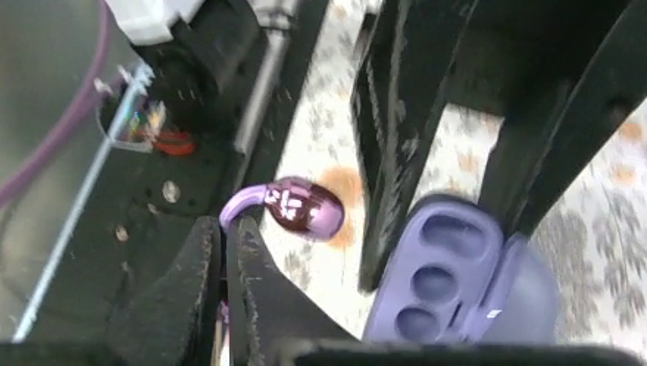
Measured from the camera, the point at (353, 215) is 53 centimetres away.
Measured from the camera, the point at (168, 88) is 47 centimetres away.
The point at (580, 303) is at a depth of 49 centimetres.
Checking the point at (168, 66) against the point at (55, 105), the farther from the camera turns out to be the point at (55, 105).
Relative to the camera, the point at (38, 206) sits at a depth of 53 centimetres.
